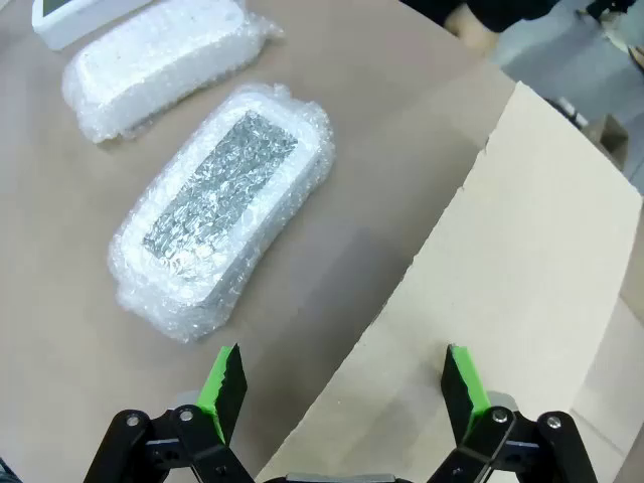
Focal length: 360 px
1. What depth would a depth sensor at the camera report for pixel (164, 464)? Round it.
about 0.09 meters
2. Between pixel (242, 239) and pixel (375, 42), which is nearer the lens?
pixel (242, 239)
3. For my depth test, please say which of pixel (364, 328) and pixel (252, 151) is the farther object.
pixel (364, 328)
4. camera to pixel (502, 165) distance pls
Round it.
about 0.17 meters
